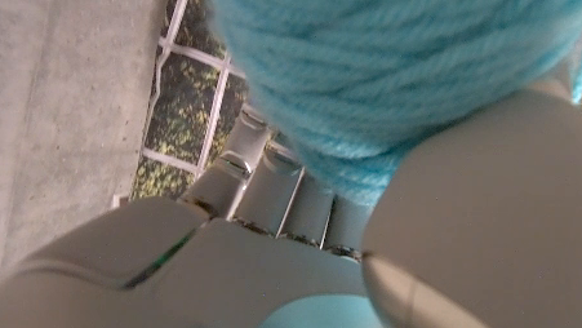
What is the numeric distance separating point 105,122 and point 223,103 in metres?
0.229

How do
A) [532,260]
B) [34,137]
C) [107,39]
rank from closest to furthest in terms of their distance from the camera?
[532,260] → [34,137] → [107,39]

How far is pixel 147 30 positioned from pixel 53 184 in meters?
0.305

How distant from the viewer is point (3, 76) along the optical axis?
440 mm

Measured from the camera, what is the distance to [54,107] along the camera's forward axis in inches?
20.32

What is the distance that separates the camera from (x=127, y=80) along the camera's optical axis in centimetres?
62.9

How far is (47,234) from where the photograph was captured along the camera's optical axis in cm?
58.2

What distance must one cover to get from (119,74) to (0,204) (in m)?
0.263

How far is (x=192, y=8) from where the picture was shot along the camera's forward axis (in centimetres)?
58.2

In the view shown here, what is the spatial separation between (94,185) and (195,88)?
0.279m

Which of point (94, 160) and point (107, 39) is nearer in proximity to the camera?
point (107, 39)

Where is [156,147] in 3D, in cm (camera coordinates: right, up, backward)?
(-26.1, 2.9, -62.3)

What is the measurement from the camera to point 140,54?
2.046 ft

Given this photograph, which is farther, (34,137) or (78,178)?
(78,178)

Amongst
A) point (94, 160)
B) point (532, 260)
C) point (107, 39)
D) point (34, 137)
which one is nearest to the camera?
point (532, 260)

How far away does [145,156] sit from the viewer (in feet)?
2.066

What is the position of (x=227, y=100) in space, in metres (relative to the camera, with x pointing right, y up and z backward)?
(-0.117, 0.114, -0.583)

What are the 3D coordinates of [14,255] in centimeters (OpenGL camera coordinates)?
(-44.0, -13.8, -53.7)

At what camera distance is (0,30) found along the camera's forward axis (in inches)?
16.55

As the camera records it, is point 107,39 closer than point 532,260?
No

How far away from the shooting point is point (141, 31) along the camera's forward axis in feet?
2.005

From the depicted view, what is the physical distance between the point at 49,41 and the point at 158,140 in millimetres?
205

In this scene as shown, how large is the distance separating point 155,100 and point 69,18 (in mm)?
165
